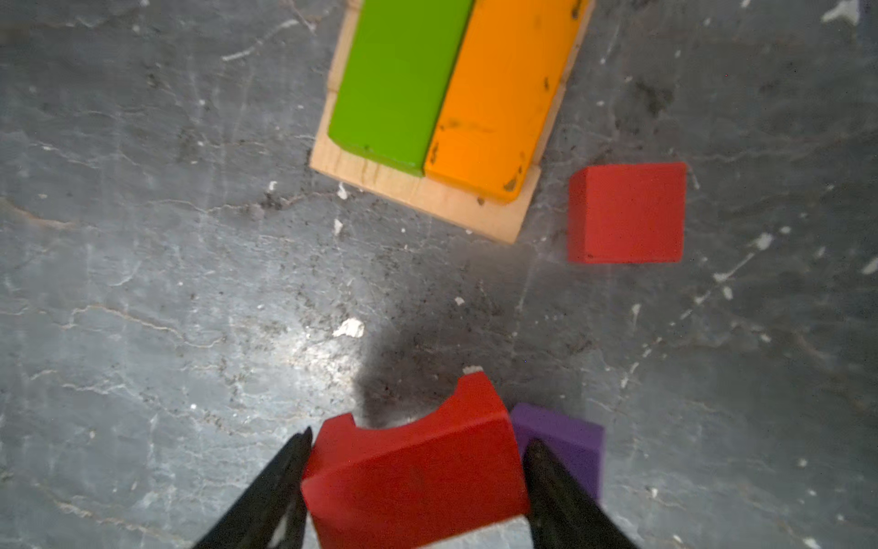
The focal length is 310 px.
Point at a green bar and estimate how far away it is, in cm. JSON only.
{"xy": [409, 33], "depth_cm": 8.5}
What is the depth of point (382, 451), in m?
0.082
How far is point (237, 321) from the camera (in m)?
0.129
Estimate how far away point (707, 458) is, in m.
0.119
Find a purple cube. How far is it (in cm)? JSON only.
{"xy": [574, 439], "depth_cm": 10.2}
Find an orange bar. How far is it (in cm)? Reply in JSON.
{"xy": [519, 37], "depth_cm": 8.3}
